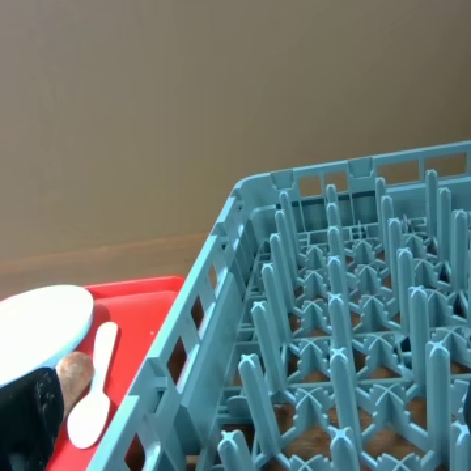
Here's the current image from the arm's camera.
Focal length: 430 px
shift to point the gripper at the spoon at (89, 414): 0.14 m to the left, 0.21 m down
